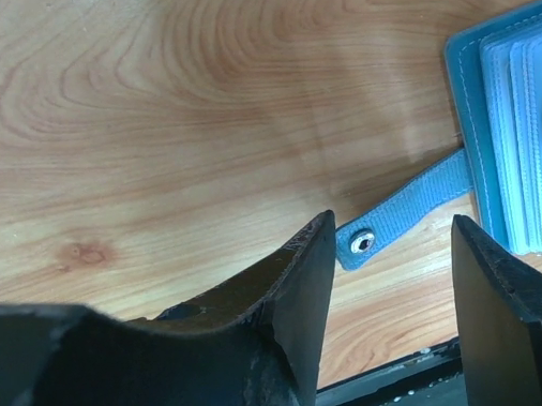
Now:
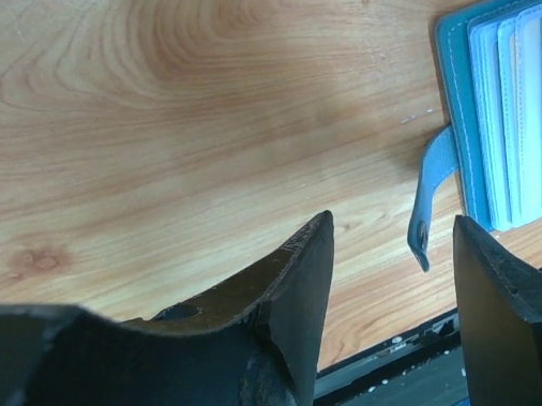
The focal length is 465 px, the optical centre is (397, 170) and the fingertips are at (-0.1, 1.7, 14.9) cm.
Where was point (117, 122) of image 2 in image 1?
[172, 122]
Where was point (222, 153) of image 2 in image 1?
[270, 158]
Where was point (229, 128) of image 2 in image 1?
[279, 133]
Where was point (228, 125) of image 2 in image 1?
[278, 131]
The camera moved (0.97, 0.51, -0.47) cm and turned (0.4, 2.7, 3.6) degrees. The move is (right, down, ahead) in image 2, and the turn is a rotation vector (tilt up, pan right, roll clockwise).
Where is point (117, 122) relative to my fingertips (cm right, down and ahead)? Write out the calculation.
Same point in image 1: (172, 122)
Lens distortion: small
Without the rotation = (172, 122) rotated by (-0.4, -2.7, -3.6) degrees = (142, 139)
Shift in x = 142 - 117 = 25 px
Pixels from centre = 142 - 397 = -255 px
Depth = (focal length * move right - pixels from centre * move ahead) / shift = (465 * 0.97 - (-255) * (-0.47)) / 25 = (451.05 - 119.85) / 25 = 331.2 / 25 = 13.2 cm
Right of the camera = (x - centre x) * depth / focal length = (117 - 397) * 13.2 / 465 = -7.9 cm
Down from the camera = (y - centre y) * depth / focal length = (122 - 170) * 13.2 / 465 = -1.4 cm
Offset = (right, down, depth) - fingertips = (-7.9, -1.4, 13.2) - (-0.1, 1.7, 14.9) = (-7.8, -3.1, -1.7) cm
Between the fingers? no
